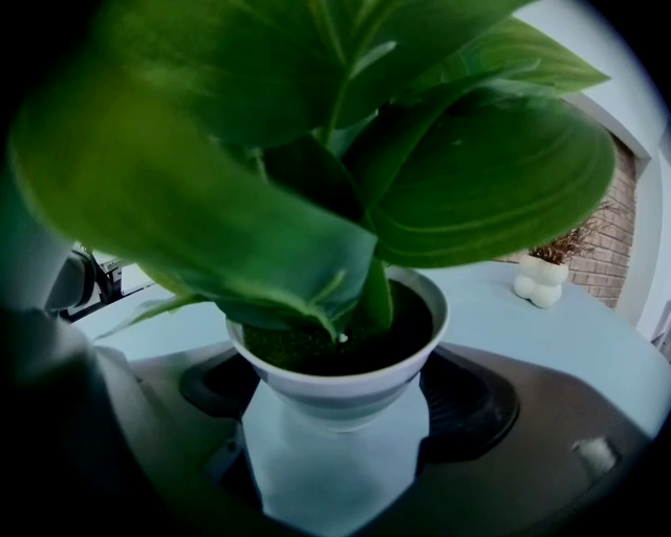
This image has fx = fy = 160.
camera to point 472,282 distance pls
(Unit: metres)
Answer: 0.260 metres
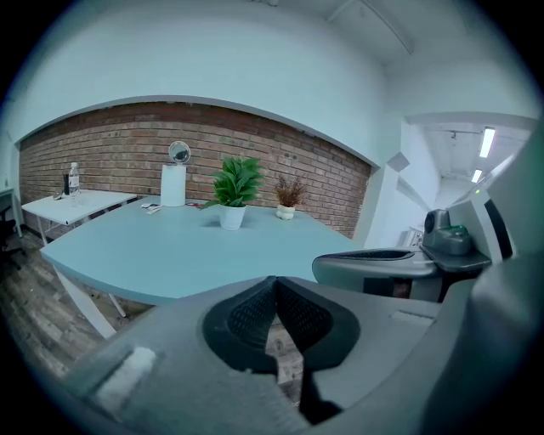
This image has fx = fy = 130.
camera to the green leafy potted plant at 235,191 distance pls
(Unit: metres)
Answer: 0.406 metres
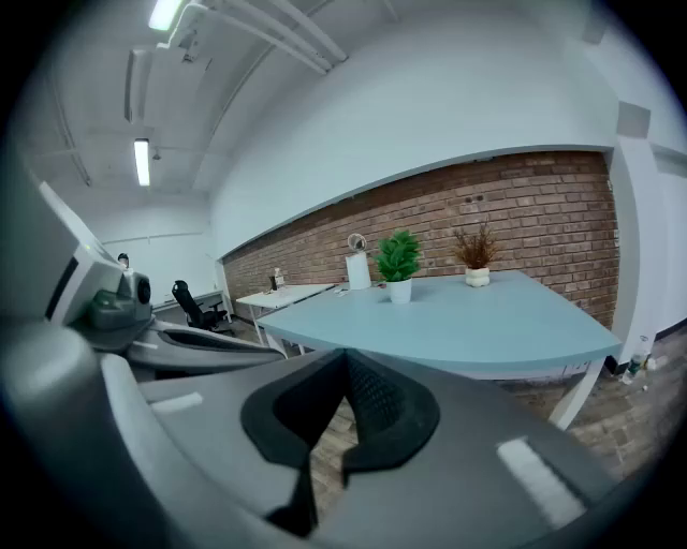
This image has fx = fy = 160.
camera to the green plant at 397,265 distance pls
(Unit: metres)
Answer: 0.570 metres
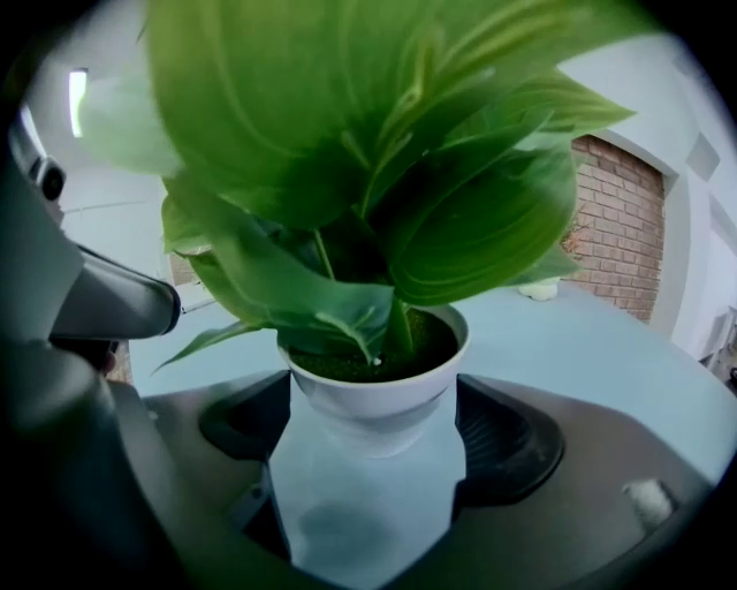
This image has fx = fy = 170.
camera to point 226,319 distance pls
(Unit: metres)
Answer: 0.326 metres
